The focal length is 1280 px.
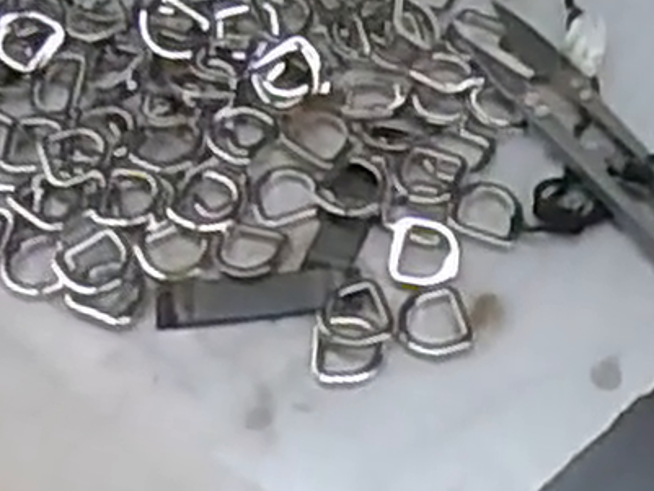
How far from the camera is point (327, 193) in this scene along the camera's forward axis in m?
0.339

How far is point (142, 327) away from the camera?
32.5cm

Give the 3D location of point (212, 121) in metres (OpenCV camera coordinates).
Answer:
(-0.030, -0.034, 0.355)

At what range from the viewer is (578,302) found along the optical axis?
1.034ft

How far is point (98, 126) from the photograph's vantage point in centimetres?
35.5

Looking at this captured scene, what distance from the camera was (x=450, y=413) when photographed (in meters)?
0.304

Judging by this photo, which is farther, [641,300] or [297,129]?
[297,129]

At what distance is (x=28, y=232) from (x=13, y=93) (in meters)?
0.047

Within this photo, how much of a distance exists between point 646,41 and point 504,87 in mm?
44

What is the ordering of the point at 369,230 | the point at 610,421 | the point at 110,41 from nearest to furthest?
the point at 610,421
the point at 369,230
the point at 110,41

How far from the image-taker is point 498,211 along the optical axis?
12.99 inches

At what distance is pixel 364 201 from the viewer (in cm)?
33.7

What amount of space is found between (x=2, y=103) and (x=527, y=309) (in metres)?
0.157

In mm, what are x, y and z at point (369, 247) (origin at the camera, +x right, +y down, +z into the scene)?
(11, 0, 330)

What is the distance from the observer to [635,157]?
328 millimetres

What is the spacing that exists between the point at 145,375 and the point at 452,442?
7.6 cm

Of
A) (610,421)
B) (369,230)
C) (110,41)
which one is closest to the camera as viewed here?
(610,421)

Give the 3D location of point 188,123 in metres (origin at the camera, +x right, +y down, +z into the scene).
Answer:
(-0.037, -0.033, 0.355)

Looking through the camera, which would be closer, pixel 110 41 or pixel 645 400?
pixel 645 400

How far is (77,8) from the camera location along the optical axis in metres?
0.380

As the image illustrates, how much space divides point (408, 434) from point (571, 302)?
0.053 m

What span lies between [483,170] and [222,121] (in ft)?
0.238
